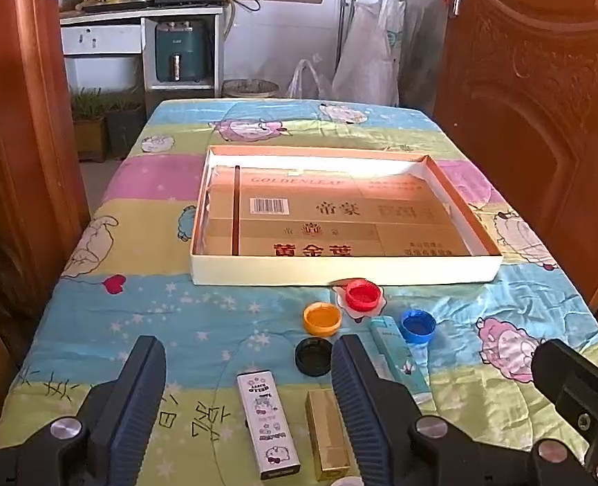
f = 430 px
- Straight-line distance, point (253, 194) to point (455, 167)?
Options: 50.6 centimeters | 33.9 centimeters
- 33.9 centimeters
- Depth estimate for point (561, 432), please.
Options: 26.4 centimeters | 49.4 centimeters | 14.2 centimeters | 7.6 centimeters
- 26.4 centimeters
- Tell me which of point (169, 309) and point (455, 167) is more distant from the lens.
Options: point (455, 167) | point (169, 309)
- point (455, 167)
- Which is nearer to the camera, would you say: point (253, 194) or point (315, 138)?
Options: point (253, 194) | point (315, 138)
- point (253, 194)
